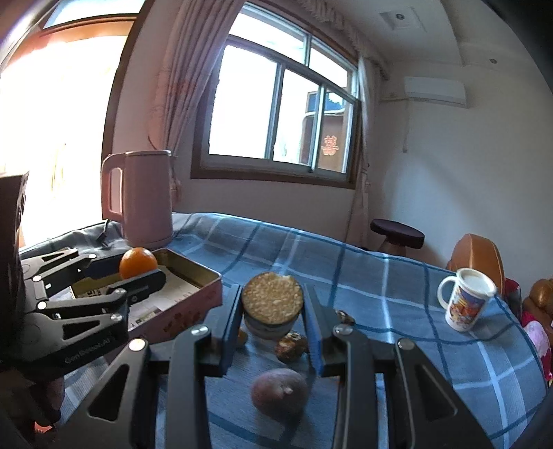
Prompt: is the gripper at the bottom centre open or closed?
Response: It's partly open, with its fingers apart on either side of a round-topped object.

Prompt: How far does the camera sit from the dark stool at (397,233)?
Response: 1.77 meters

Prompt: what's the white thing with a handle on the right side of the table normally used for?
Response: drinking hot drinks

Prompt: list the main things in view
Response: pitcher, box, orange fruit, purple fruit, mug, stool, brown chairs, window, curtains, air conditioner, robot grippers

